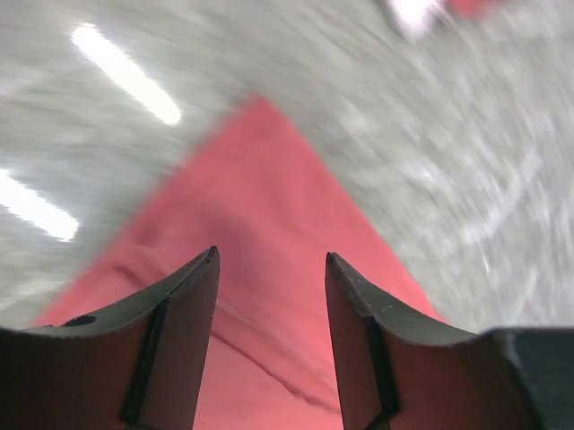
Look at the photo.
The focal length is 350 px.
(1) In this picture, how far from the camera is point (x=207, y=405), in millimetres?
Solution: It's about 270 millimetres away.
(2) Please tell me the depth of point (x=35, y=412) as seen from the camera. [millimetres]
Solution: 47 millimetres, roughly.
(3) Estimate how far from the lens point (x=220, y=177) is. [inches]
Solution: It's roughly 9.2 inches from the lens.
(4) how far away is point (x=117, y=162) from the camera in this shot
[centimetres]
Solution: About 20.9 centimetres.
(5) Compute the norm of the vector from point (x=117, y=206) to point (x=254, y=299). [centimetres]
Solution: Straight line: 11.7 centimetres.
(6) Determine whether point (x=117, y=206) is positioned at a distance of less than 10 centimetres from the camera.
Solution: nope
